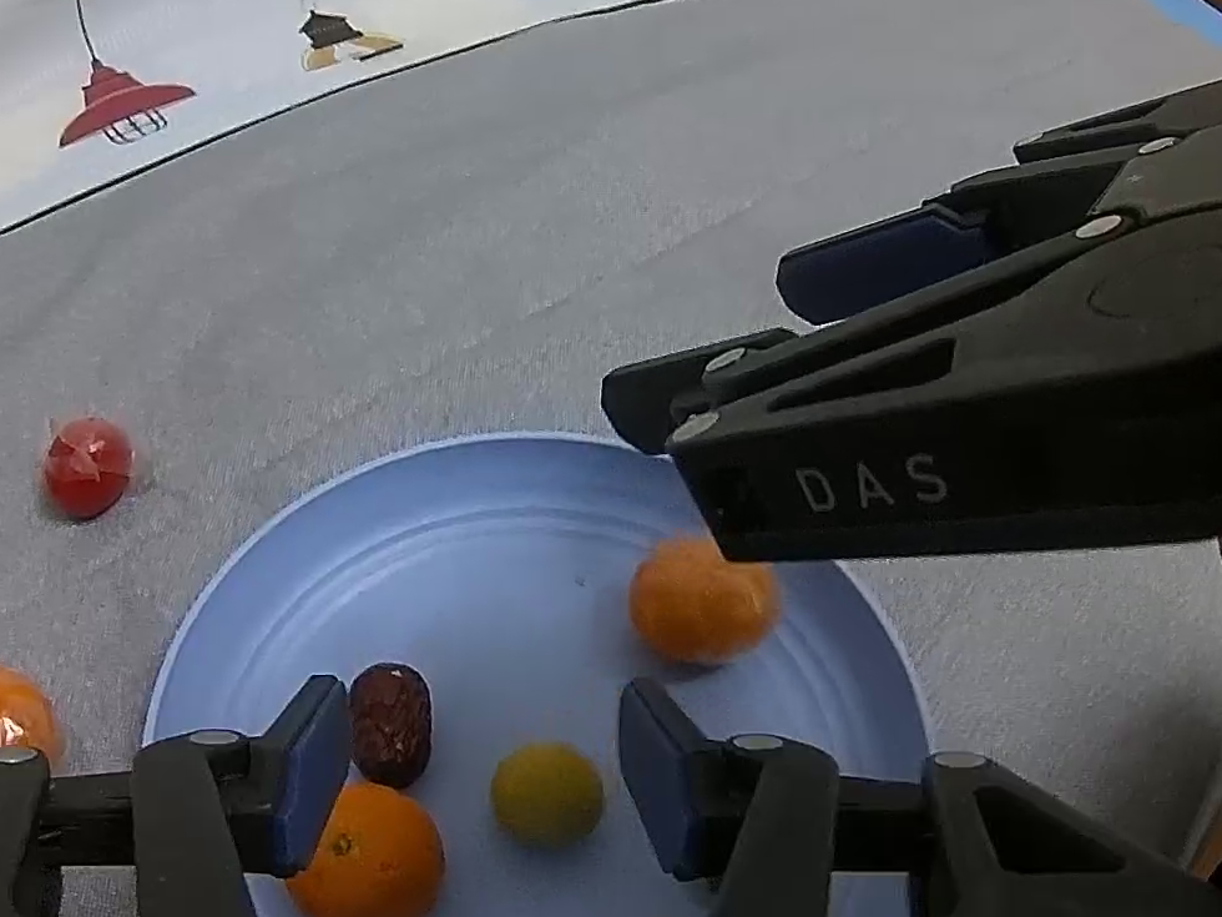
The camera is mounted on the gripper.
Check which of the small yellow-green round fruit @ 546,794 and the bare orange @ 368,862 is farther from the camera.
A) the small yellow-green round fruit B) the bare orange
A) the small yellow-green round fruit
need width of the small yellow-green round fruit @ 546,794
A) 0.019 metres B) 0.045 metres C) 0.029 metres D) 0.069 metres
C) 0.029 metres
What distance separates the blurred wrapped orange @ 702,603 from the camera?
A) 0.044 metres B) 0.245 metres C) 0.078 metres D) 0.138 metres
B) 0.245 metres
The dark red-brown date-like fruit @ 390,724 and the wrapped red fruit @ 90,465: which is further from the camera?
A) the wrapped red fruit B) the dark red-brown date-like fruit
A) the wrapped red fruit
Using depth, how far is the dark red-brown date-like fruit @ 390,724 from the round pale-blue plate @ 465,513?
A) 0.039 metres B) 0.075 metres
B) 0.075 metres
